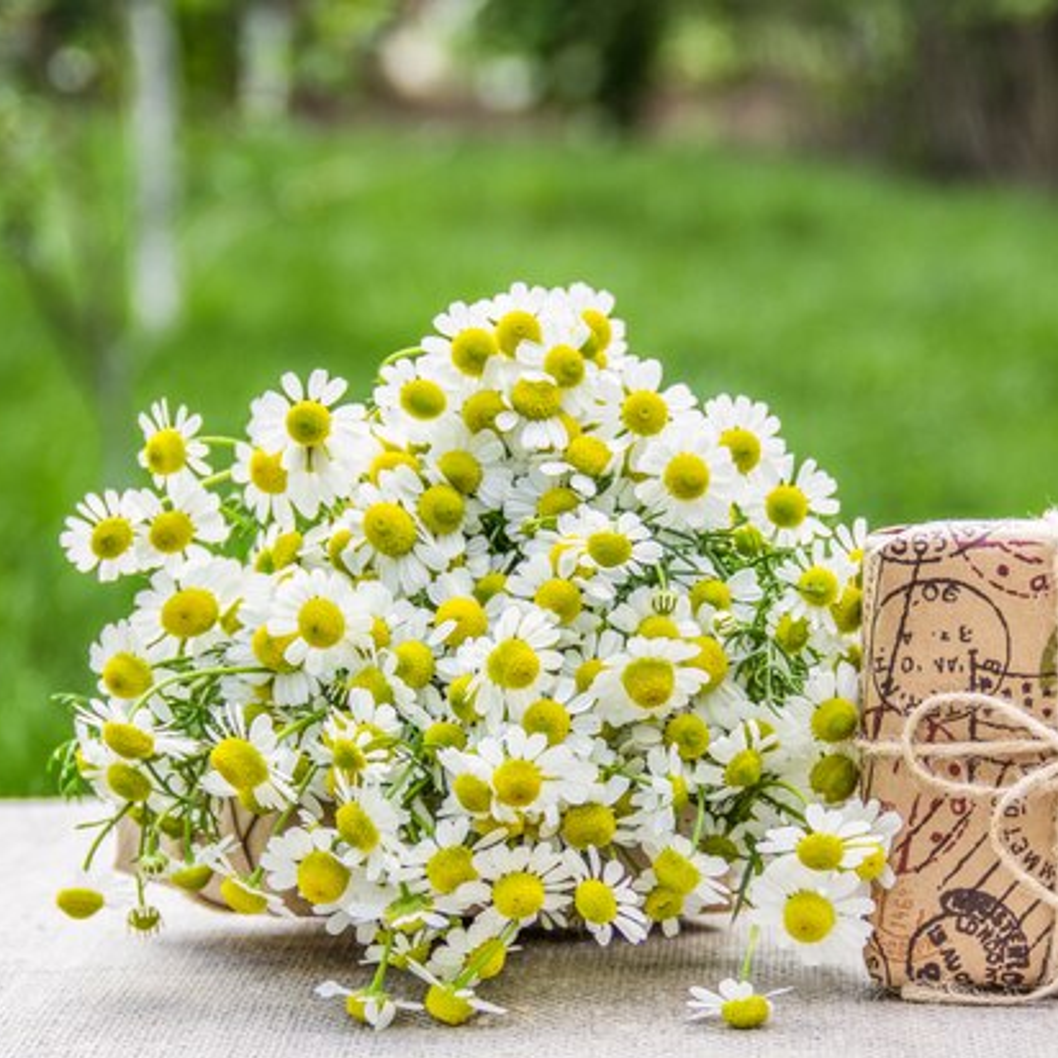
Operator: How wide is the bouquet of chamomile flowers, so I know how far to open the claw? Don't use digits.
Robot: fourteen centimetres
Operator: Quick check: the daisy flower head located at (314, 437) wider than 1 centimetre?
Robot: yes
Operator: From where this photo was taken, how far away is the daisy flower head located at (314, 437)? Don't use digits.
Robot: sixty-eight centimetres
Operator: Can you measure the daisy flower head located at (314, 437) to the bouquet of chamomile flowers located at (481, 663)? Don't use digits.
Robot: six centimetres
